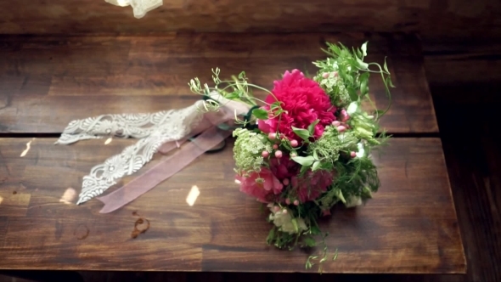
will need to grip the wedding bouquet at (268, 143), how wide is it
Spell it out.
Ten inches
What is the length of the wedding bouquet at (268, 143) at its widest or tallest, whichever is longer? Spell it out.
Nineteen inches
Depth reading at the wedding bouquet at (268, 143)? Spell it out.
Thirty-eight inches
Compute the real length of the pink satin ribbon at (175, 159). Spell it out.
Eleven inches
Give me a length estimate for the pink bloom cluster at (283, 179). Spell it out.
Five inches
